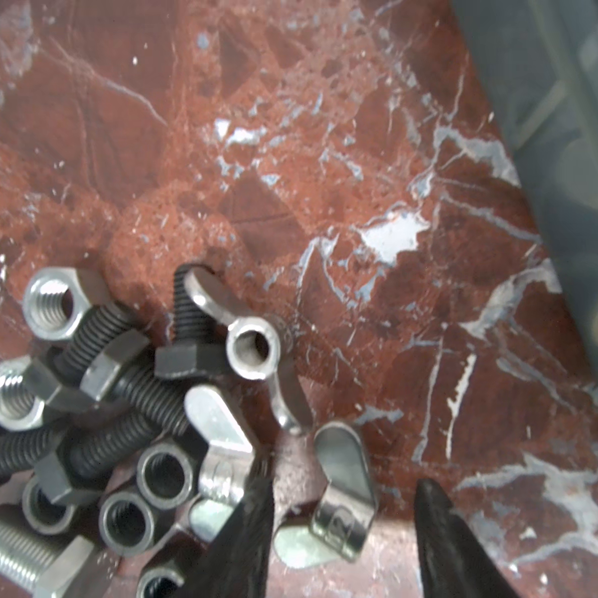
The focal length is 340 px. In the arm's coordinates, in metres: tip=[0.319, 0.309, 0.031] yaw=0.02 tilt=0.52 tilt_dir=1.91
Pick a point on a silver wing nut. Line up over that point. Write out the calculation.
Silver wing nut: at (338, 510)
Spot straight below the gripper: (342, 476)
Error right in the image ≈ 0.000 m
Error up in the image ≈ -0.009 m
Image right, in the arm's axes = (cos(yaw), sin(yaw)) = (cos(0.02), sin(0.02)) = (1.000, 0.020)
Image up, in the arm's axes = (-sin(yaw), cos(yaw)) = (-0.020, 1.000)
Move = error right · image right + error up · image up = 0.000 · (1.000, 0.020) + (-0.009) · (-0.020, 1.000) = (0.000, -0.009) m
New position = tip + move = (0.319, 0.309) + (0.000, -0.009) = (0.319, 0.300) m
Length of the move = √(0.000² + (-0.009)²) = 0.009 m
Already lined up (within 0.02 m)? 0.009 < 0.02, so yes
